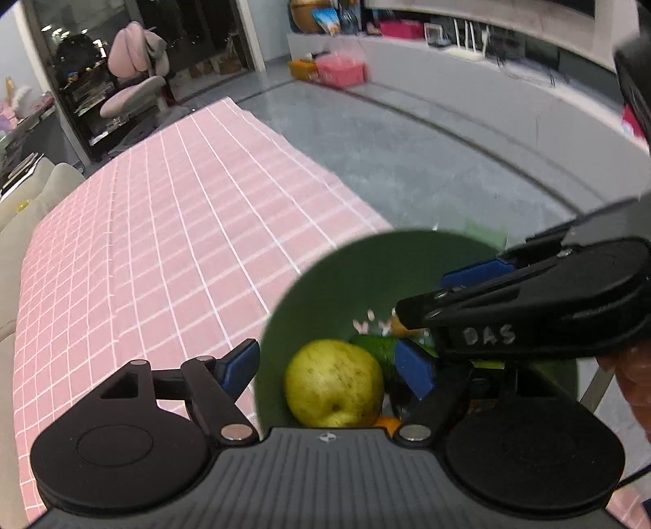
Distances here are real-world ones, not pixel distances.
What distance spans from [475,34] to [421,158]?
83.5cm

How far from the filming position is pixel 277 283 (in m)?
0.30

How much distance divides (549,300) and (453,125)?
1.44 m

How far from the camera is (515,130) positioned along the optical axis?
3.468ft

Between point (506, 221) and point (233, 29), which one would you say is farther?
point (233, 29)

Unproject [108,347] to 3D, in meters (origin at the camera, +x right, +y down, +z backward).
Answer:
(-0.258, 0.090, -0.284)

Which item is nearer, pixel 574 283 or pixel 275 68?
pixel 574 283

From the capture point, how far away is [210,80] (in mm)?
2560

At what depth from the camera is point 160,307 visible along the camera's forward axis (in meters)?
0.31

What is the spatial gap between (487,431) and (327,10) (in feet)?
8.10

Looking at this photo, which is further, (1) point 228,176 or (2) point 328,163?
(2) point 328,163

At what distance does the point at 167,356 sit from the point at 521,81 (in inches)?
55.96

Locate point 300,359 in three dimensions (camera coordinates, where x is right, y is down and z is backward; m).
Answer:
(-0.015, 0.050, -0.169)

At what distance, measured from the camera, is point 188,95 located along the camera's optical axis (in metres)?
2.34

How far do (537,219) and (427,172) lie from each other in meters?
0.43

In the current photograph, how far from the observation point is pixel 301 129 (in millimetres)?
1365

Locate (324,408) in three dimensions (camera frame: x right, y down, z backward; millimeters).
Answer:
(-1, 75, -155)

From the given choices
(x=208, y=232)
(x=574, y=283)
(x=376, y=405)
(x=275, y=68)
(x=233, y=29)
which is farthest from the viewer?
(x=233, y=29)

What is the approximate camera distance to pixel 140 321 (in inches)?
11.78

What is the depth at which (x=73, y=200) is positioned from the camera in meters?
0.57

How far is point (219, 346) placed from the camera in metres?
0.27

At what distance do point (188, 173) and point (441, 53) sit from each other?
1.35 metres

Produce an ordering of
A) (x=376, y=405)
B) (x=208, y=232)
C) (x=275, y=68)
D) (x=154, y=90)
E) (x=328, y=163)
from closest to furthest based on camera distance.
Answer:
(x=376, y=405) → (x=208, y=232) → (x=328, y=163) → (x=154, y=90) → (x=275, y=68)
